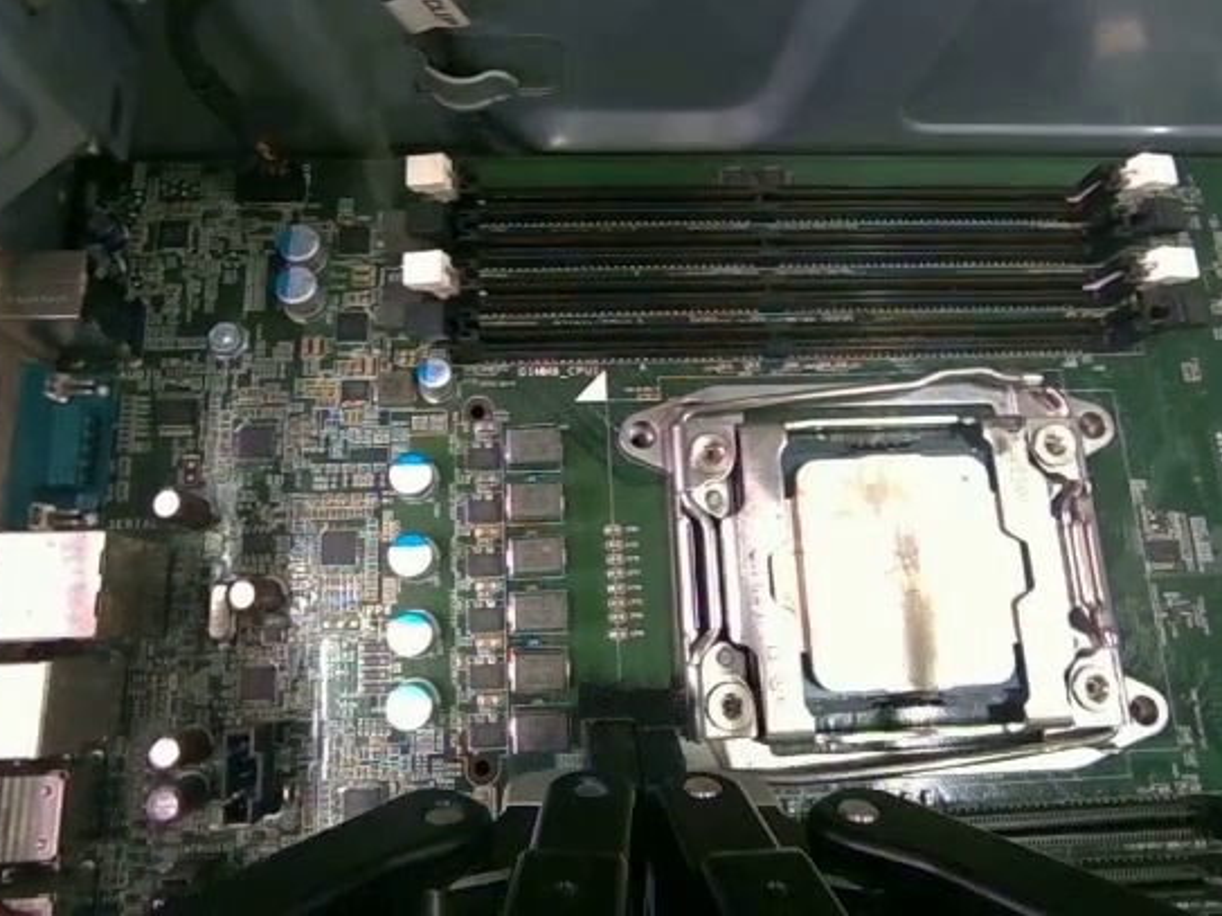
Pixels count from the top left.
Query: To move the processor socket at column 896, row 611 off the picture by the shortest route, should it be slid right or left? Format: JSON
Result: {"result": "right"}
Query: Suppose someone pokes the processor socket so it slides right in the picture; does it go toward the centre or away from the centre of the frame? Format: JSON
Result: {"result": "away from the centre"}
